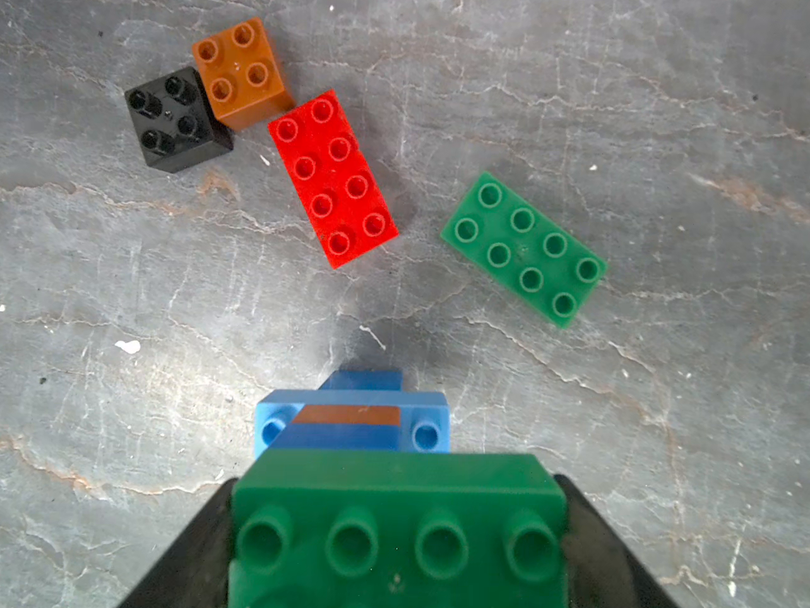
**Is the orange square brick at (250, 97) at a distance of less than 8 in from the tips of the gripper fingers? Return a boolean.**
true

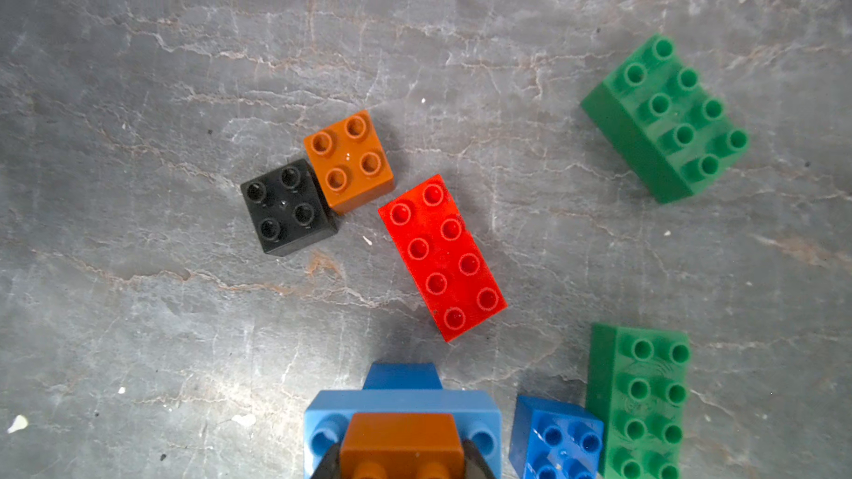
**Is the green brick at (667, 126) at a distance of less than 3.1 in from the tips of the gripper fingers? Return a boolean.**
false

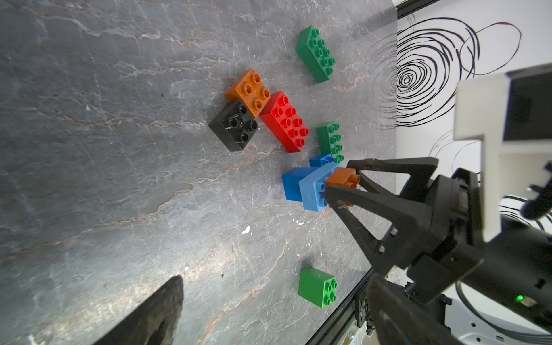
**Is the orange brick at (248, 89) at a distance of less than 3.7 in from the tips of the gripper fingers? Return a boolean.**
false

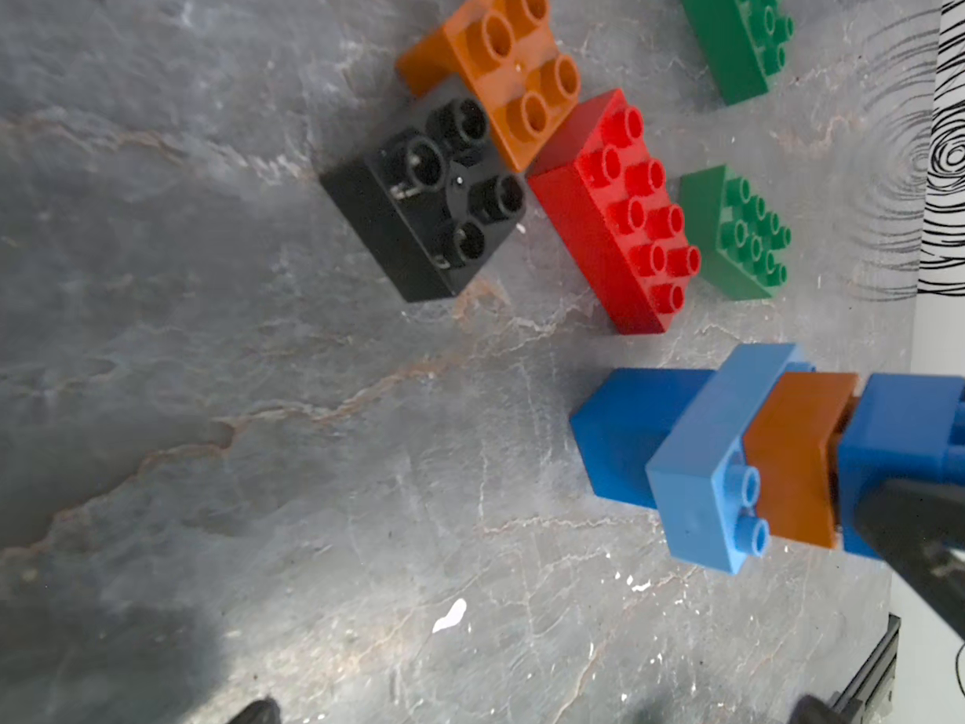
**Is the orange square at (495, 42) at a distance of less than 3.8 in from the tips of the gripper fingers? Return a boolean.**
false

